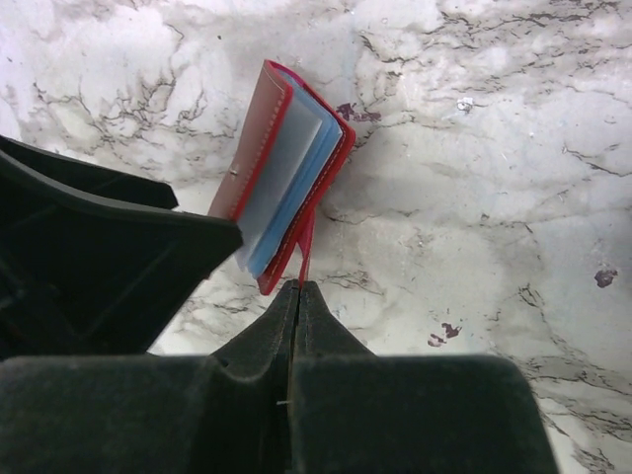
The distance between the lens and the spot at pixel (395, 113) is 20.1 cm.
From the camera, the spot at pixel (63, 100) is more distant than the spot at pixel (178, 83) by 4.9 cm.
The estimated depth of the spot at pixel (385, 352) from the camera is 24.1 cm.
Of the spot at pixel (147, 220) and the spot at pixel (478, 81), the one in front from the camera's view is the spot at pixel (147, 220).
